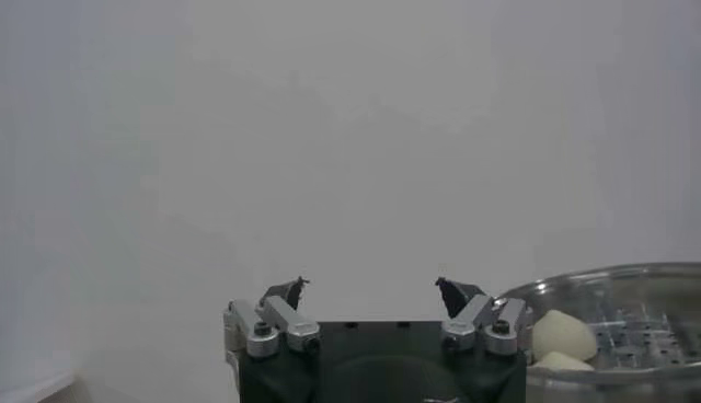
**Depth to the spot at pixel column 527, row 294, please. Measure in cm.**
50.5

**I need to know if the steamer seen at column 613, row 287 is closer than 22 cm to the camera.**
No.

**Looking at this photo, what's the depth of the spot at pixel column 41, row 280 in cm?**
65.3

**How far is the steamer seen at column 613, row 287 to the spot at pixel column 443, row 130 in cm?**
37.8

